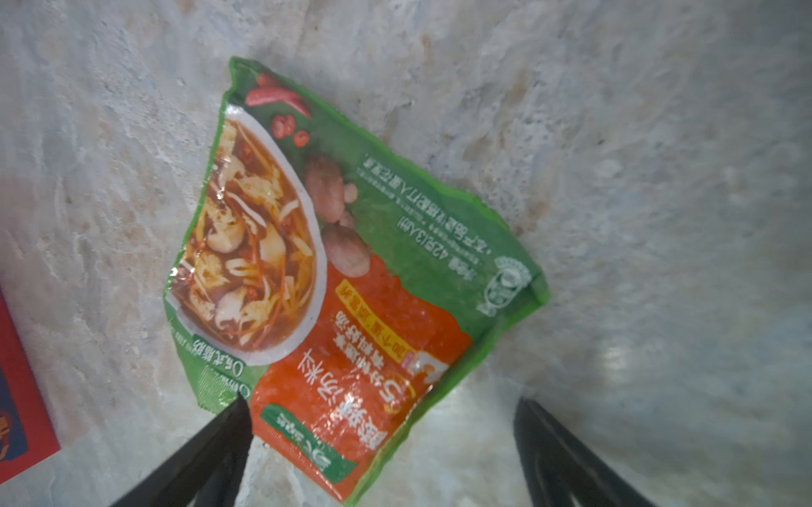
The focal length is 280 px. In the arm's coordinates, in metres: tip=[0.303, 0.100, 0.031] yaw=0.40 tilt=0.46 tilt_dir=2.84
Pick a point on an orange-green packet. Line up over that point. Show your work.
Orange-green packet: at (353, 280)
Spot straight below the gripper: (381, 416)
Gap right in the picture ≈ -0.009 m
Gap up in the picture ≈ 0.043 m
Picture right, in the arm's axes = (cos(yaw), sin(yaw)) = (cos(0.40), sin(0.40)) = (0.921, 0.389)
Picture up, in the arm's axes = (-sin(yaw), cos(yaw)) = (-0.389, 0.921)
Move = gap right × picture right + gap up × picture up = -0.009 × (0.921, 0.389) + 0.043 × (-0.389, 0.921) = (-0.025, 0.036) m
Goal = tip + move = (0.303, 0.100) + (-0.025, 0.036) = (0.278, 0.136) m
Length of the move = √((-0.025)² + 0.036²) = 0.044 m
Already lined up (within 0.02 m)? 0.044 ≥ 0.02, so no
